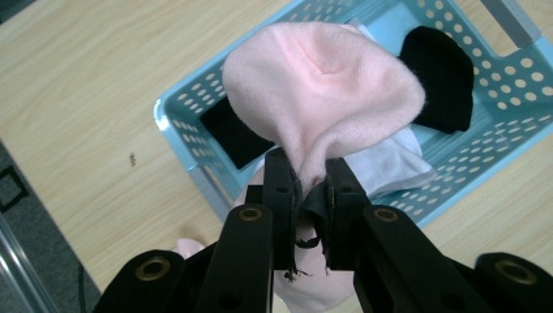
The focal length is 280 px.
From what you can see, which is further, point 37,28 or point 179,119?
point 37,28

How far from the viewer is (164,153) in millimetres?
316

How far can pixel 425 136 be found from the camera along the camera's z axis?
30.8cm

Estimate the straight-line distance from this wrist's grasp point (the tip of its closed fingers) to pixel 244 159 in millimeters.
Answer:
195

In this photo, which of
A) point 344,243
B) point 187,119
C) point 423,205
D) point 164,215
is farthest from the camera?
point 164,215

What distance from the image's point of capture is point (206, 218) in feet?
1.023

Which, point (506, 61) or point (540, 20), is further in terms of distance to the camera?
point (540, 20)

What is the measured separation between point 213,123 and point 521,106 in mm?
307

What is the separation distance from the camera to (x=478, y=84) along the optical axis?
0.978ft

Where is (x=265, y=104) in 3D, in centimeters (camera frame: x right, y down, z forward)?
(-0.4, -1.7, 9.4)

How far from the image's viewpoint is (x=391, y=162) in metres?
0.278

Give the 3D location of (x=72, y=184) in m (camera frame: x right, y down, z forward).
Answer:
(-0.230, 0.031, 0.316)

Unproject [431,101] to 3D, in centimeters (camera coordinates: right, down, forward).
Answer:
(15.5, -5.6, 28.2)

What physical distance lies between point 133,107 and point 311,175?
297 mm

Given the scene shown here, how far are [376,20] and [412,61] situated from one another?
0.213ft

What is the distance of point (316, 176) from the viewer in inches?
3.36

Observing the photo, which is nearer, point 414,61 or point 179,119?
point 179,119

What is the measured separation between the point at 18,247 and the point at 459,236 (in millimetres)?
1253

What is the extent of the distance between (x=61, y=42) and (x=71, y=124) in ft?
0.318

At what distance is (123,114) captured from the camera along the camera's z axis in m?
0.319

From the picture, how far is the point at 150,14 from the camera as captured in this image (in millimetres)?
324

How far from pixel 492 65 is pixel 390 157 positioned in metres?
0.132

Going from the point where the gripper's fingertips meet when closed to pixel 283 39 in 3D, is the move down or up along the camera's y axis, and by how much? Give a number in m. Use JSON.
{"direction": "up", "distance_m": 0.050}

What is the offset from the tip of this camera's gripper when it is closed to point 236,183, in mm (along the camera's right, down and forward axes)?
(-52, 21, 186)

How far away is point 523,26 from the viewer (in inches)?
9.19

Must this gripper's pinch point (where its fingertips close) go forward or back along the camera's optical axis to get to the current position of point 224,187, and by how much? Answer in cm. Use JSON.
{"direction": "forward", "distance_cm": 14.7}

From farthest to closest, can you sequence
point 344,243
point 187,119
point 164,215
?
point 164,215 → point 187,119 → point 344,243
